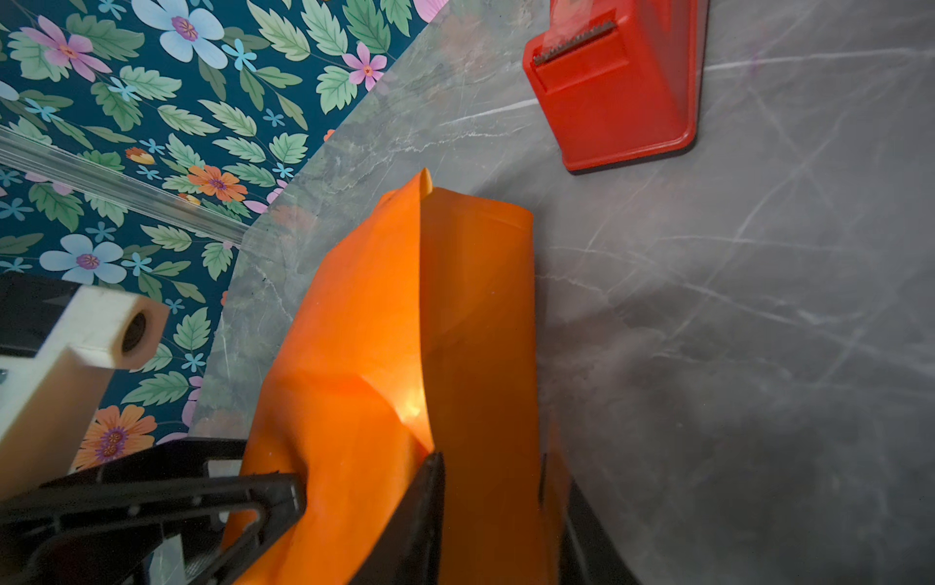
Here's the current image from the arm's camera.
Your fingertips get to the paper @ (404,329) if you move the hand 2.7 centimetres to the left, 2.4 centimetres up and 3.2 centimetres forward.
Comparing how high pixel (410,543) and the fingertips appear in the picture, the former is lower.
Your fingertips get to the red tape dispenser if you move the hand 5.0 centimetres to the right, 9.4 centimetres up and 8.0 centimetres forward.
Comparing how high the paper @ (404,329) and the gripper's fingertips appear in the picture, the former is higher.
